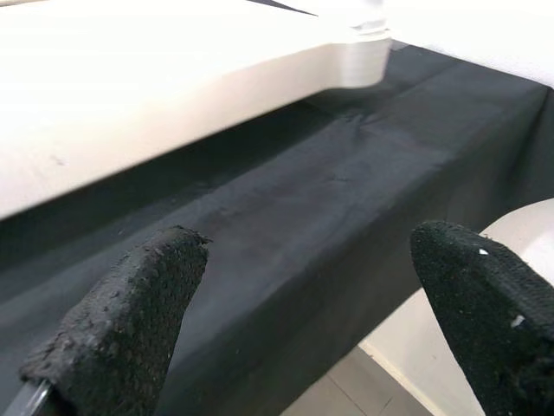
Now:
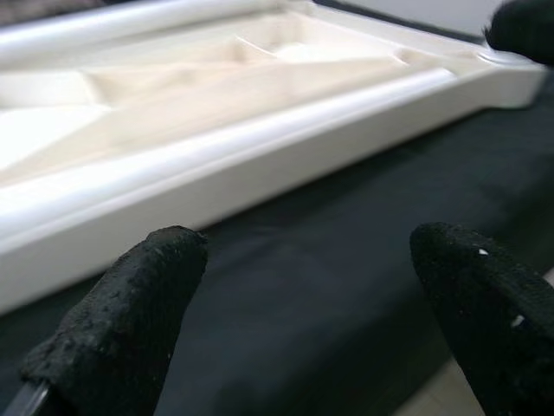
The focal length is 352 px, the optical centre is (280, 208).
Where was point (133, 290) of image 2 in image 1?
on the gripper
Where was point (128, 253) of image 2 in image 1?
on the gripper
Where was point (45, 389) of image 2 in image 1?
on the gripper
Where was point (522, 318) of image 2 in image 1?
on the gripper
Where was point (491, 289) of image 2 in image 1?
on the gripper
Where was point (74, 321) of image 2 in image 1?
on the gripper
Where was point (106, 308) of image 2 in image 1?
on the gripper
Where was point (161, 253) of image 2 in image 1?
on the gripper
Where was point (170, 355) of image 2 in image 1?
on the gripper
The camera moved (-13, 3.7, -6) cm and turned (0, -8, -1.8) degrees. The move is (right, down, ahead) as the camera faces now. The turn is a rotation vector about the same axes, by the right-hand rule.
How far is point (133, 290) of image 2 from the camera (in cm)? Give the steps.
Match in image 1: it moves with the camera, so can't triangulate
Estimated depth ≈ 6.3 cm
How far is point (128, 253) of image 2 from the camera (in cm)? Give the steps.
Match in image 1: it moves with the camera, so can't triangulate
Estimated depth ≈ 8.0 cm
